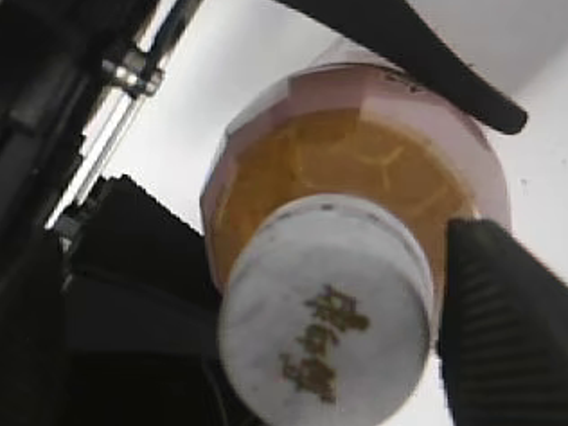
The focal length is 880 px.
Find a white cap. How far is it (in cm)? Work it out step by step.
Location: (328, 304)
Opposite edges: (226, 296), (430, 337)
Span in pixels = sqrt((430 - 226)^2 + (337 - 296)^2) = 208 px
True span ≈ 2.9 cm
Depth = focal length * true span / span in pixels = 880 * 2.9 / 208 = 12.3 cm
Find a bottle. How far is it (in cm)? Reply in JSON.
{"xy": [340, 178], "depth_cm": 15.7}
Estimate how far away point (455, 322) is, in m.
0.112
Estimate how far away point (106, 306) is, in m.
0.184
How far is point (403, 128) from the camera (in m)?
0.165
